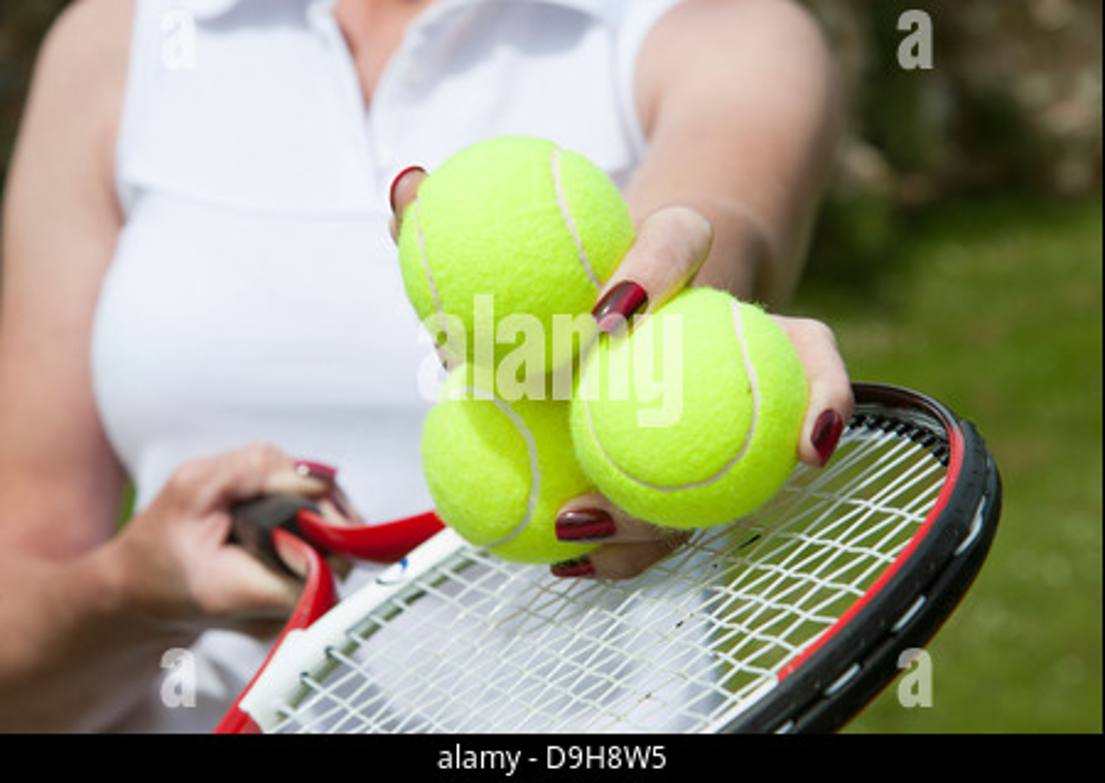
What distance separates the tennis ball at (691,411) from the camera? Roughly is fine. Answer in a sentence.

The estimated depth of the tennis ball at (691,411) from the camera is 608 millimeters.

The tennis racket or the point at (13,438): which one is nearer the camera? Answer in a sentence.

In the comparison between the tennis racket and the point at (13,438), the closer to the camera is the tennis racket.

How far from the tennis ball at (691,411) is the point at (639,60)? Roughly is fine. Answer in a sentence.

The actual distance between the point at (639,60) and the tennis ball at (691,411) is close to 208 millimeters.

